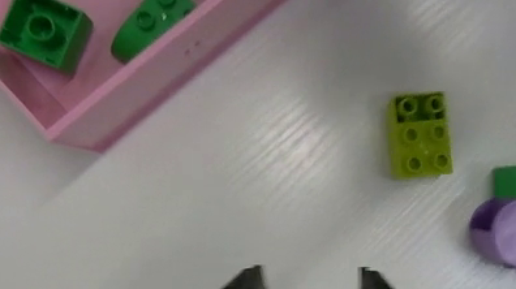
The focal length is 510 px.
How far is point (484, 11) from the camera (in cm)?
31.1
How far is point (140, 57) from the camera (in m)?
0.21
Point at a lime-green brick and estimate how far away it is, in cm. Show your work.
Pixel: (416, 119)
Opposite edges: (414, 94), (422, 176)
Apparent size = sqrt((422 - 414)^2 + (176 - 94)^2) = 82 px
Physical size ≈ 4.6 cm
Depth = focal length * physical size / apparent size = 510 * 4.6 / 82 = 28.6 cm
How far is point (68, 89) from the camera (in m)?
0.27
